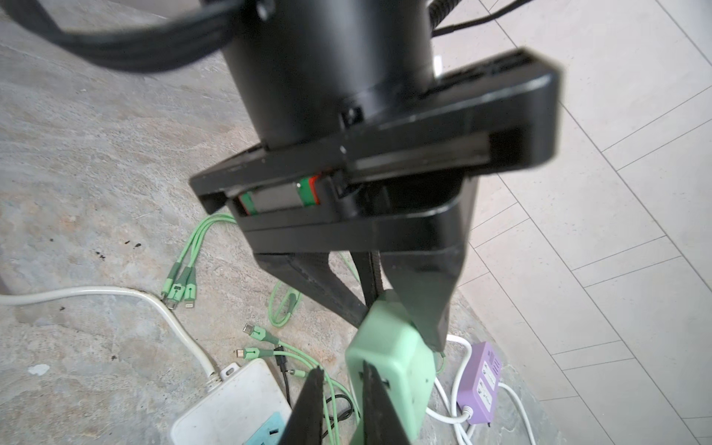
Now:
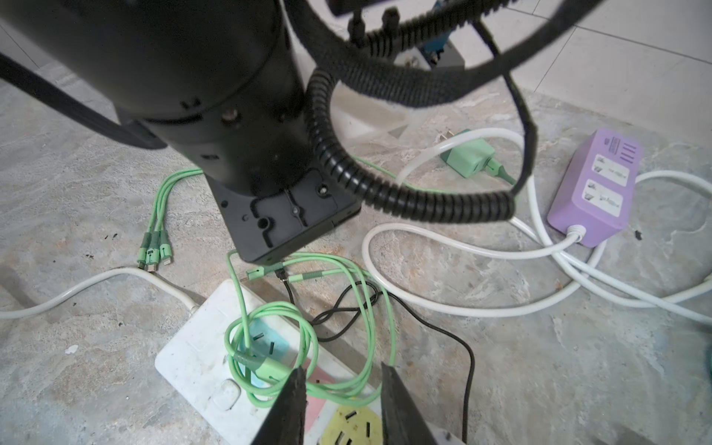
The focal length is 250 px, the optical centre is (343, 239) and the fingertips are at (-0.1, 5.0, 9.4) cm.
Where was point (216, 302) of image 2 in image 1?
[246, 381]
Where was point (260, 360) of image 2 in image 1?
out of view
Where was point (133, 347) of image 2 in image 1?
[121, 393]
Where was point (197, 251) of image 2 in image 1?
[218, 306]
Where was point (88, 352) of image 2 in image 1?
[61, 381]
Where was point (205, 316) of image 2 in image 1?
[233, 392]
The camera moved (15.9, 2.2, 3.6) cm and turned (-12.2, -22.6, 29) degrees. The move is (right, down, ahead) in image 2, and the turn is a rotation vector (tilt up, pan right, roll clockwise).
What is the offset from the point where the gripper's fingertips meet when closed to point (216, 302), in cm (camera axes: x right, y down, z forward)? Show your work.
In image 1: (246, 381)
Lens distortion: small
With the camera's turn undone = (246, 381) rotated by (12.2, 22.6, -29) degrees = (408, 319)
Shift in x = 408 - 216 = 192 px
Pixels from centre = 408 - 343 = 65 px
Depth = (focal length * move right - pixels from centre * move ahead) / shift = (250 * 15.9 - 65 * 3.6) / 192 = (3975 - 234) / 192 = 3741 / 192 = 19.5 cm
Right of the camera: about -9.8 cm
Down from the camera: about 4.5 cm
From the fingertips = (right, down, depth) - fingertips = (-9.8, 4.5, 19.5) - (-0.1, 5.0, 9.4) = (-9.7, -0.5, 10.1) cm
If I closed now, would that point be between the fingertips? no
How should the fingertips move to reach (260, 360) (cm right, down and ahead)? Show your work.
In image 1: out of view, so can't triangulate
Depth by eye: about 17.1 cm
Right of the camera: about -5.6 cm
Down from the camera: about 7.7 cm
From the fingertips = (right, down, depth) - fingertips = (-5.6, 7.7, 17.1) - (-0.1, 5.0, 9.4) = (-5.5, 2.7, 7.7) cm
If I closed now, would that point be between the fingertips? no
